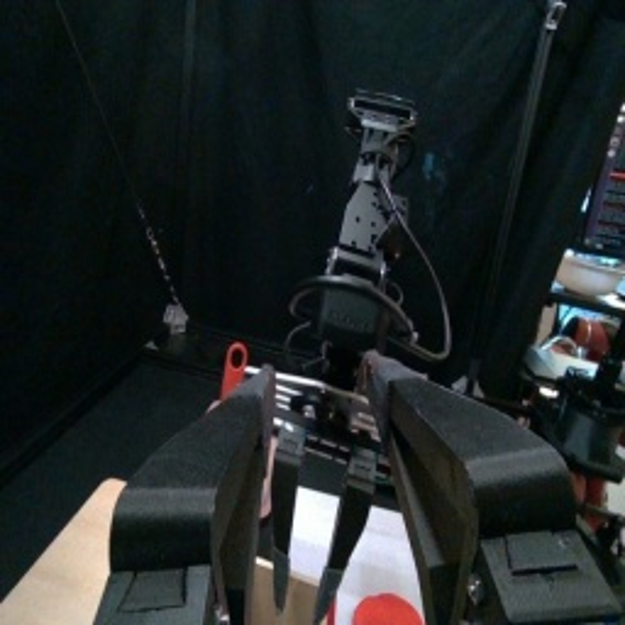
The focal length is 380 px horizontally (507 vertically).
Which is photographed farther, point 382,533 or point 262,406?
point 382,533

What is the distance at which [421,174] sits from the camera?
85.0 cm

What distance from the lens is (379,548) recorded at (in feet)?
1.451

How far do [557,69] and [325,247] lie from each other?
0.562 metres

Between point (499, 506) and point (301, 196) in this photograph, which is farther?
point (301, 196)

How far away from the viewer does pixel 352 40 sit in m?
0.824

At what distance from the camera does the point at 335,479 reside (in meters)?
0.554

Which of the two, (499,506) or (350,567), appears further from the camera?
(350,567)

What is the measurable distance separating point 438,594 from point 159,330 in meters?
0.892

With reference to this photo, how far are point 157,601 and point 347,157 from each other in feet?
2.833

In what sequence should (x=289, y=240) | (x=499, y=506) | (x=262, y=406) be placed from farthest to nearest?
1. (x=289, y=240)
2. (x=262, y=406)
3. (x=499, y=506)

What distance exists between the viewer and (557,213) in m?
0.821

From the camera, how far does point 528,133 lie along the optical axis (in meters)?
0.787

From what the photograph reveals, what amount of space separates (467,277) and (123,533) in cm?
89.4

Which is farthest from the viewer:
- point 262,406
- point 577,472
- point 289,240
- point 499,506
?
point 289,240

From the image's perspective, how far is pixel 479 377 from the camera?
2.901ft

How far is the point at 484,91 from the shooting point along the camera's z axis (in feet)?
2.635

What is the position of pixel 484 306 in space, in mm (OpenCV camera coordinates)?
(380, -19, 852)

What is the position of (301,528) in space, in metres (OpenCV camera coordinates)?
(-0.017, 0.196, 0.472)

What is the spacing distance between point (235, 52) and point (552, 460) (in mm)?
941

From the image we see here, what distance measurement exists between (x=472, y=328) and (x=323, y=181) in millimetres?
429

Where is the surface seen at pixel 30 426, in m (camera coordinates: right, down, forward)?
(-0.436, 0.124, 0.577)

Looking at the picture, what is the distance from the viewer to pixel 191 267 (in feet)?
3.105
